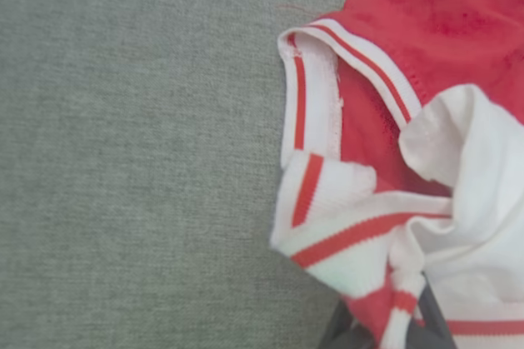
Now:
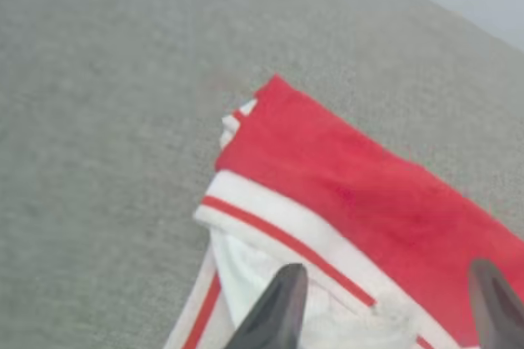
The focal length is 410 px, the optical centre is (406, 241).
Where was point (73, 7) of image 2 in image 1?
out of view
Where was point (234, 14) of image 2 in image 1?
[72, 80]
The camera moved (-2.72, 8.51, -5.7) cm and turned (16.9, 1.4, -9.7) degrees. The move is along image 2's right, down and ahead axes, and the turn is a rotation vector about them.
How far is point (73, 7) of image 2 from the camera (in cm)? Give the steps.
Match in image 1: out of view, so can't triangulate
Estimated depth ~ 16.9 cm
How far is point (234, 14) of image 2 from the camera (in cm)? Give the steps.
Match in image 1: (72, 80)
Lens distortion: too large to triangulate
Estimated depth ~ 21.3 cm
